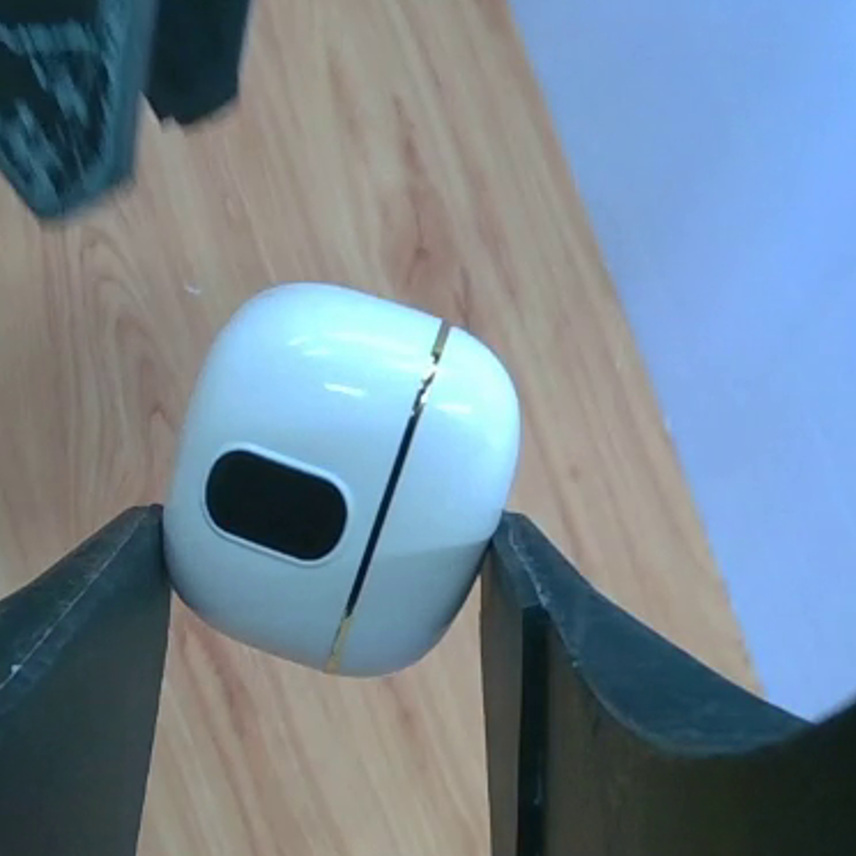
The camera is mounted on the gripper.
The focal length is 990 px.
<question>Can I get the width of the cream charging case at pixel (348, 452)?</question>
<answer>4.2cm</answer>
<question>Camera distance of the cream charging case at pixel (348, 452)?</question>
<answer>12.3cm</answer>
